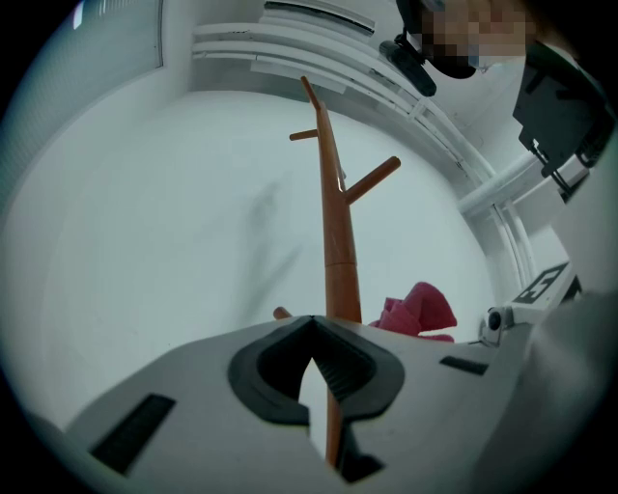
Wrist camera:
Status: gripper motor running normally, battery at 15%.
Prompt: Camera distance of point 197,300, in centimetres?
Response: 26.7

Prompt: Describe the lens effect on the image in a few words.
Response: Strong fisheye distortion with dark corners.

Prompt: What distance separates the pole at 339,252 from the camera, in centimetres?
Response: 13.8

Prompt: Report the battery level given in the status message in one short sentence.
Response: The battery is at 15%.

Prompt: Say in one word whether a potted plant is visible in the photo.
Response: No

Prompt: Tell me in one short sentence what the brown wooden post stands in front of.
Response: The brown wooden post stands in front of a plain white wall.

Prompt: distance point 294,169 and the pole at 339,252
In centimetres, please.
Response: 48.6

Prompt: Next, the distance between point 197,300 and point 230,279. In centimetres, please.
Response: 9.1

